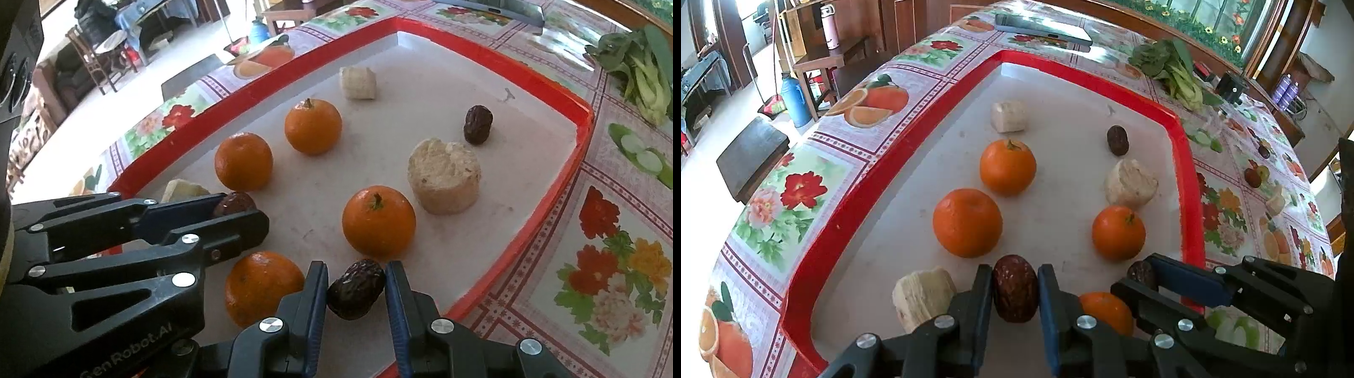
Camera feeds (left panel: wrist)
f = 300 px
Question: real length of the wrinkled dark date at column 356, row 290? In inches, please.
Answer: Roughly 1.1 inches

